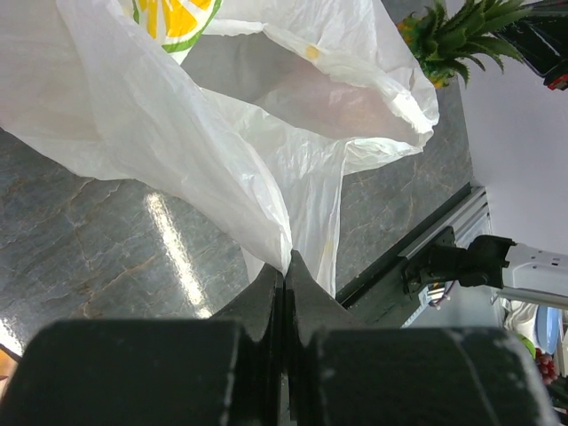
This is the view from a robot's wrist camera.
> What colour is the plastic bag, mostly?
Mostly white
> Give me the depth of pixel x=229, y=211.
126 mm
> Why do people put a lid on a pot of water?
A lid traps heat, so the water boils sooner.
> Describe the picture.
A dark gripper holds a thin white plastic bag with a yellow and green print over a shiny grey veined surface, with spiky green leaves and another robotic-looking device to the right.
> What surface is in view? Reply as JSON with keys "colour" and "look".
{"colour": "grey", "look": "shiny, with marble-like veins"}
